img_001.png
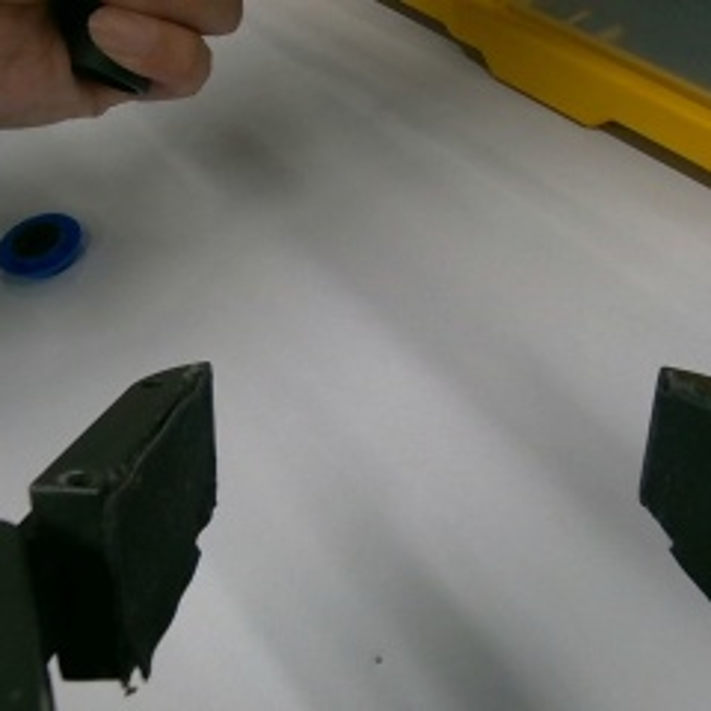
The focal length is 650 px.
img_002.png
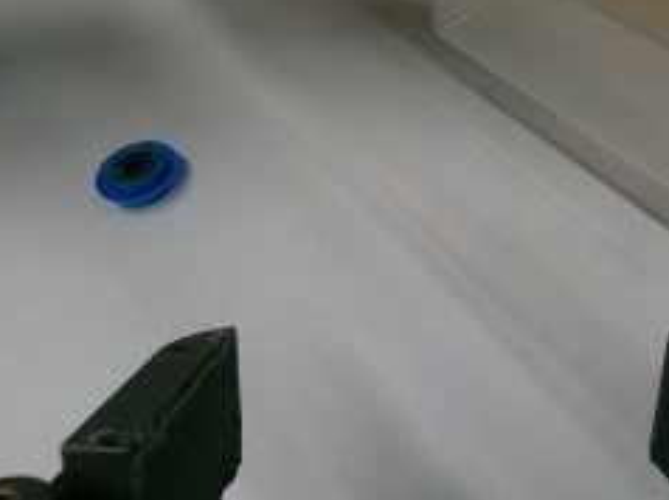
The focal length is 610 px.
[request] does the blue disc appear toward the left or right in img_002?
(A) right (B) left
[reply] (B) left
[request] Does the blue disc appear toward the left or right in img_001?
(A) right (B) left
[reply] (B) left
